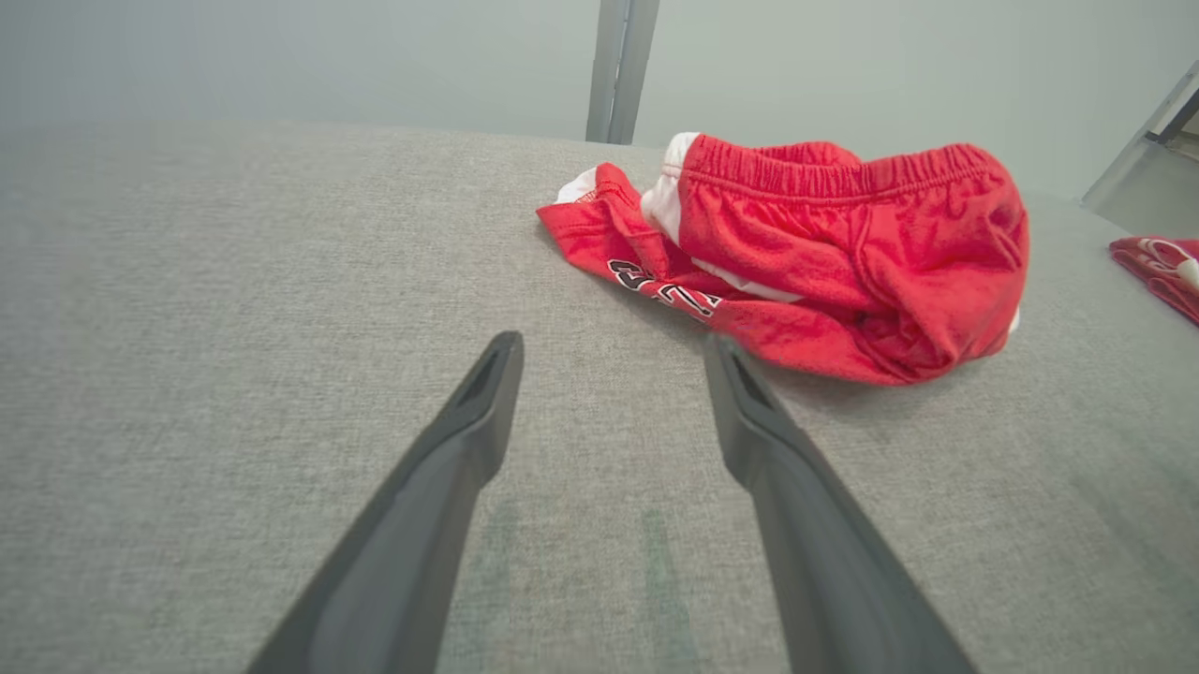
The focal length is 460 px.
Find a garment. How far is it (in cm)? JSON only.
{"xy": [824, 253], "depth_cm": 17.6}
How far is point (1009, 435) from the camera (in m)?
0.19
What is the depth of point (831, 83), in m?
0.67
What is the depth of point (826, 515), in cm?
6.3
